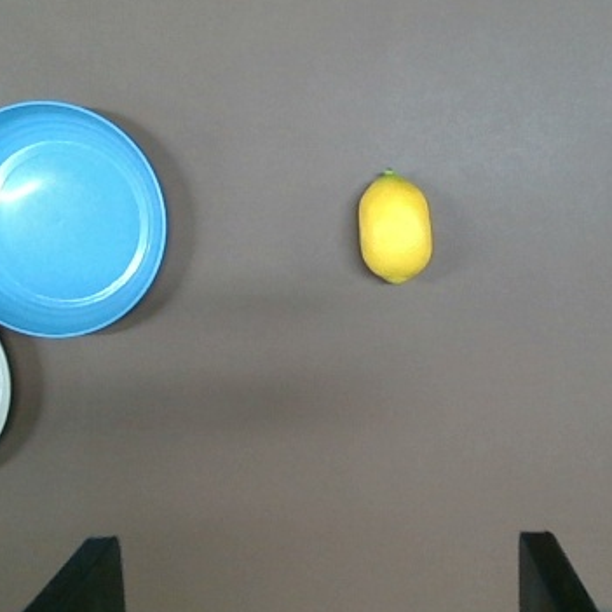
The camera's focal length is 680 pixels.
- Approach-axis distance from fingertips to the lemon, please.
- 37.3 cm
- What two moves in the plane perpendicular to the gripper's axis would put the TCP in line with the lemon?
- 3.6 cm right / 7.3 cm up
